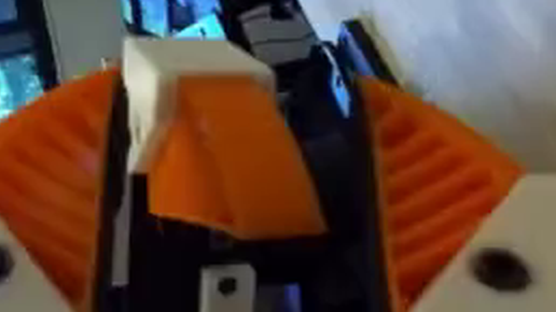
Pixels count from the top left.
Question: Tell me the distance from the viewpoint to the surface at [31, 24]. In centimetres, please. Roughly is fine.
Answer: 337 centimetres from the camera.

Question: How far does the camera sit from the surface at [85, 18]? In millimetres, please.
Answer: About 3391 millimetres.

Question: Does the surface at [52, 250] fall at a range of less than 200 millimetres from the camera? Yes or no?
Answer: yes

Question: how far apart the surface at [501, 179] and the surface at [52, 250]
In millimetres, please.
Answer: 75 millimetres

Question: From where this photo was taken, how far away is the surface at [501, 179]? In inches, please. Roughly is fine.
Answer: It's about 5 inches away.

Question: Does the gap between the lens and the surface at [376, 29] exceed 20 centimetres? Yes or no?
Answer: yes

